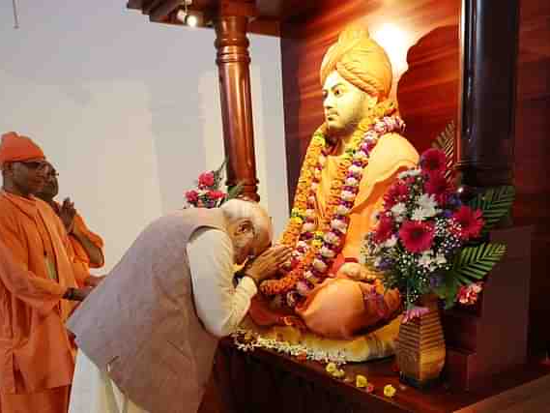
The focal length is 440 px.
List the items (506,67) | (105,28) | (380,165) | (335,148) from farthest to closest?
(105,28) > (335,148) > (380,165) > (506,67)

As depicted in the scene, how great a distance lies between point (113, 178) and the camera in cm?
398

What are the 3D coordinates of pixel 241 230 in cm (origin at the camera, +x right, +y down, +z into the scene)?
(-12, 9, 162)

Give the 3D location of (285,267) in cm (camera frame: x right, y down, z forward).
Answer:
(5, 29, 211)

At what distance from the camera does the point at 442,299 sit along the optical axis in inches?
57.3

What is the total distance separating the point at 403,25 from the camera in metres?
2.28

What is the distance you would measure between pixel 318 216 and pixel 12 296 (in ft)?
5.47

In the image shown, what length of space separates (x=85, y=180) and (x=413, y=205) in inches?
130

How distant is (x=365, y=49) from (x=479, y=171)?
37.3 inches

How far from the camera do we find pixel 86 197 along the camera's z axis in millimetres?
3928

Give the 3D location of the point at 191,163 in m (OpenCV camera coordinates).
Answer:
(-0.79, -0.41, 4.19)

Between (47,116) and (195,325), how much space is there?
10.0 feet

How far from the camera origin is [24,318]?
2357mm

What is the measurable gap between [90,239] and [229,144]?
3.66ft

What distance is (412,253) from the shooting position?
135 cm

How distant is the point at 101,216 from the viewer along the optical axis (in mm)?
3984

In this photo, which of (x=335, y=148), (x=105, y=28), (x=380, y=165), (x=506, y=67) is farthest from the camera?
(x=105, y=28)

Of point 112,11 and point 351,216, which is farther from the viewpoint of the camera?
point 112,11

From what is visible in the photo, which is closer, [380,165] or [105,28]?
[380,165]

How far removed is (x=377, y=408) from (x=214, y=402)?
1.10 meters

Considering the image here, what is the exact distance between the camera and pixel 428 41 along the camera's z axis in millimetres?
2181

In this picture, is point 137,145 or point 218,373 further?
point 137,145

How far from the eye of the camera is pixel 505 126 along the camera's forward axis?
1.42 meters
